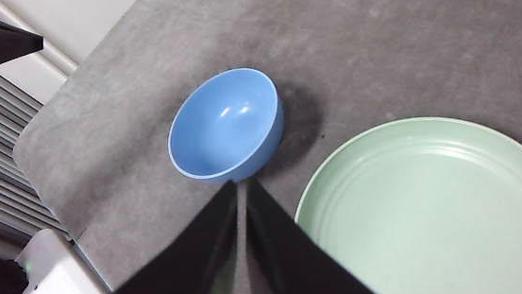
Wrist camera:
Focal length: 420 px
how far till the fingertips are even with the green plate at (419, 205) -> Around 0.183 m.
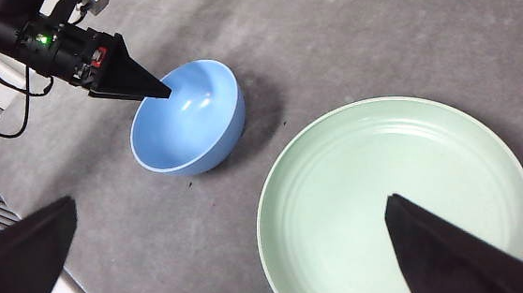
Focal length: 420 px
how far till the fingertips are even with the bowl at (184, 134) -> Around 0.337 m.
